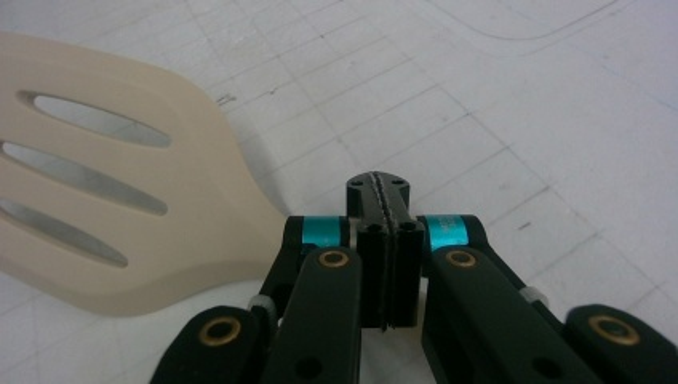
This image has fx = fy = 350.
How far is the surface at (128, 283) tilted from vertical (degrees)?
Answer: 62 degrees
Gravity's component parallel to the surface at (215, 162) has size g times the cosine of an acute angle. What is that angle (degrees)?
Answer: 54 degrees
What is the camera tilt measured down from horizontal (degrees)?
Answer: 60 degrees
